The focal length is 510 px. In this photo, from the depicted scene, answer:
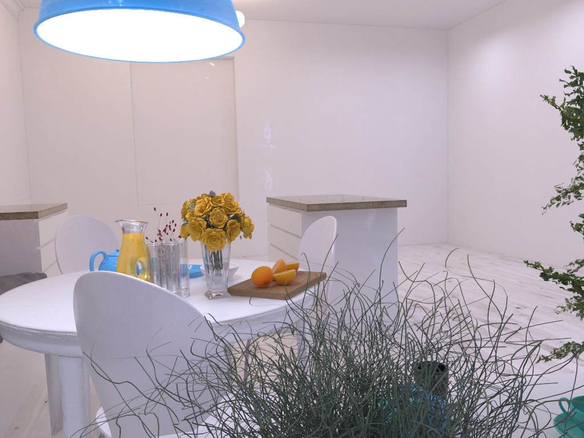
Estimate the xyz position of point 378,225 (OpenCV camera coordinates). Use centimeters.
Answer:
(56, 4, 328)

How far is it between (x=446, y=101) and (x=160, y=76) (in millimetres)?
3836

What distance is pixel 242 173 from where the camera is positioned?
20.8 feet

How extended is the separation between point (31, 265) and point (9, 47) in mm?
3249

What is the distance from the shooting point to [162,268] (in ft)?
5.32

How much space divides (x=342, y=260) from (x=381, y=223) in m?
0.36

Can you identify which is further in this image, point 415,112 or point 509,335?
point 415,112

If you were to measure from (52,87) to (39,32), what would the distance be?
4.91 m

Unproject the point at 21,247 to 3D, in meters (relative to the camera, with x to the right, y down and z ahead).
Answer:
(-1.62, 0.17, 3.02)

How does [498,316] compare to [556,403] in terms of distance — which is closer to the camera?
[556,403]

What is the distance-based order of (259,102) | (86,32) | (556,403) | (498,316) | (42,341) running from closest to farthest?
(556,403) < (42,341) < (86,32) < (498,316) < (259,102)

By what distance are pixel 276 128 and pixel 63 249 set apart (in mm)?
4258

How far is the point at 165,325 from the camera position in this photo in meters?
0.97

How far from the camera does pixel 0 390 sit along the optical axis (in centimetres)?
204

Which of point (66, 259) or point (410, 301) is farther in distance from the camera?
point (410, 301)

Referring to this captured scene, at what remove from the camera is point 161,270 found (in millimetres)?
1613

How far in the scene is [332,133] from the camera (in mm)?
6605

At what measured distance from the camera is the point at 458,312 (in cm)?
364

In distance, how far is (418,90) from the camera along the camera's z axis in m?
6.87

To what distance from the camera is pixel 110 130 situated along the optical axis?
19.4 feet

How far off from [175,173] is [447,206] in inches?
148

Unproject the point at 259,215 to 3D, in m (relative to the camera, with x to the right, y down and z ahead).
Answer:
(-0.41, -0.05, 6.44)

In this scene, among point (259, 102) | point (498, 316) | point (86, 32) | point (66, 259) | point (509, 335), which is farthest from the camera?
point (259, 102)
